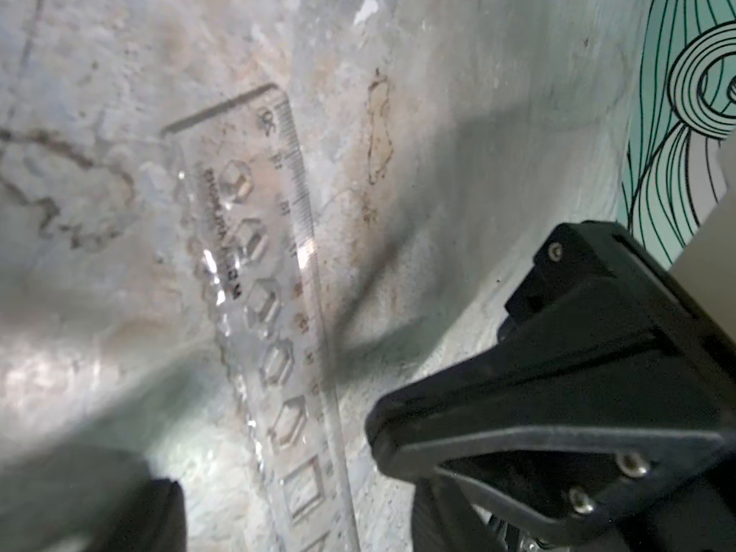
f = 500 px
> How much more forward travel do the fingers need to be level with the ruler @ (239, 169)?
around 3.3 cm
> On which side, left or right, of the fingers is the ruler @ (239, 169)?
left
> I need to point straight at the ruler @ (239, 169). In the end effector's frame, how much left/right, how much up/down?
left: 1.2 cm, then up: 5.1 cm
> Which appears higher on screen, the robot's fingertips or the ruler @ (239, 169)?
the ruler @ (239, 169)
